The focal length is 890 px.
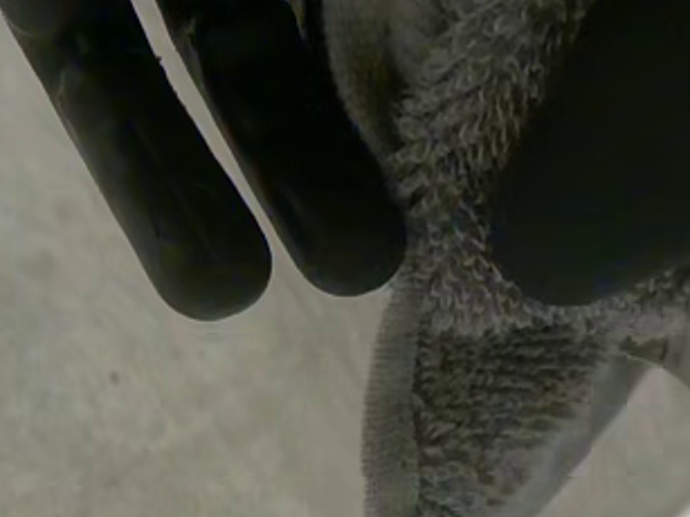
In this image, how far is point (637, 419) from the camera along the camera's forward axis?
65.5cm

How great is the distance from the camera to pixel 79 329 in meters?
0.594

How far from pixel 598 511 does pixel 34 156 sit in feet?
1.539

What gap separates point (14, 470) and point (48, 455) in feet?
0.070

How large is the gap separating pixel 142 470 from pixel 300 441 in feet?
0.339

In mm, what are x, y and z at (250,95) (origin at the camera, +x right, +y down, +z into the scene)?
(-13, -24, 133)

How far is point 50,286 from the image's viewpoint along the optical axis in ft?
1.955

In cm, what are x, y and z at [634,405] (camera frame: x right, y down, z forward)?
(22.4, 11.4, 65.7)

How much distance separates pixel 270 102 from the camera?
0.131m

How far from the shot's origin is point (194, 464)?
1.937ft

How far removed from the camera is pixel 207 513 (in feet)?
1.921

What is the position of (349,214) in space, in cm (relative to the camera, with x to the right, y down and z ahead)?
(0.1, -0.6, 12.5)

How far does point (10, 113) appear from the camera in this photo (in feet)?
2.013

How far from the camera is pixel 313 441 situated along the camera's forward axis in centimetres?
60.8

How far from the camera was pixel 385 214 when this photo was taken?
0.125 m
